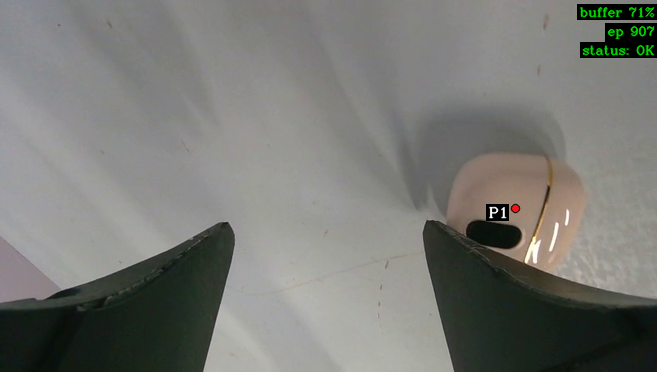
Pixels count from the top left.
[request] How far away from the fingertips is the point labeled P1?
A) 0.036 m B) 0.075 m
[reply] B
